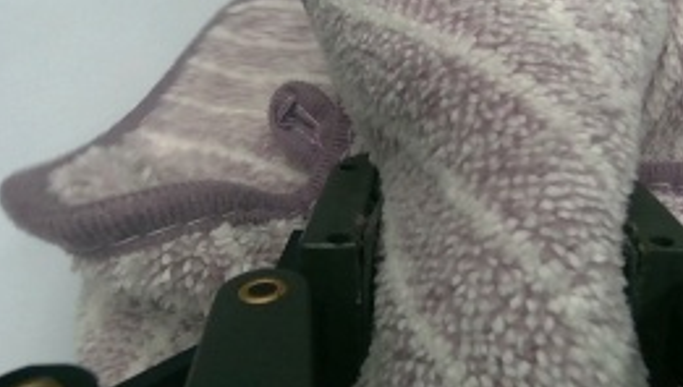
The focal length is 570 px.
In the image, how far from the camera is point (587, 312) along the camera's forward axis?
2.55 inches

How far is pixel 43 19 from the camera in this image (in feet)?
0.630

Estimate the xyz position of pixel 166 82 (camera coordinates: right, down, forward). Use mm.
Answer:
(-48, -31, 163)

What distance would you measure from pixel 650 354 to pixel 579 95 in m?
0.036

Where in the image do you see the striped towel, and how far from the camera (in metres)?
(480, 116), 0.076 metres

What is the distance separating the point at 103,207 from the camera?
10.7cm

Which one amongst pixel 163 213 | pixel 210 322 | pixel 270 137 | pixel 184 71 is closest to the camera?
pixel 210 322

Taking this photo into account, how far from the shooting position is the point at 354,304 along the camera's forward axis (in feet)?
0.243

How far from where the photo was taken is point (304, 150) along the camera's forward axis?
0.418 feet

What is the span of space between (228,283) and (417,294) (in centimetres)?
2.4

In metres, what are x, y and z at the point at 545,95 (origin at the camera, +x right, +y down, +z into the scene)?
(0.028, -0.014, 0.075)

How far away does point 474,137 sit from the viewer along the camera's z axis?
0.076m

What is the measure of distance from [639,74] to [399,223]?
0.148ft

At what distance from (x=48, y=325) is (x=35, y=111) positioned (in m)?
0.066

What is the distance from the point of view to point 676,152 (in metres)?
0.105

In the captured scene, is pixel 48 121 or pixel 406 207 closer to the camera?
pixel 406 207

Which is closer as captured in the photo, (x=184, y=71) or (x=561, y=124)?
(x=561, y=124)

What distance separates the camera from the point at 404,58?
8.3cm
